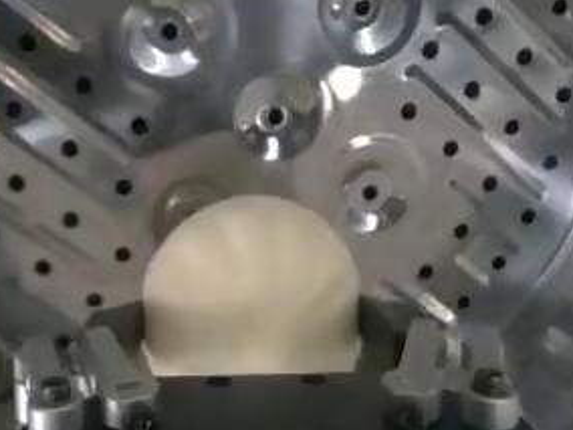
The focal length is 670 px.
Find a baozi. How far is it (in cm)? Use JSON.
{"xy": [253, 285], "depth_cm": 22.9}
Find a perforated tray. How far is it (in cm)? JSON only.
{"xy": [475, 95], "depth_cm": 25.4}
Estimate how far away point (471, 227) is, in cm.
26.8
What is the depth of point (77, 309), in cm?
26.2
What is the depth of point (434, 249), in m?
0.269
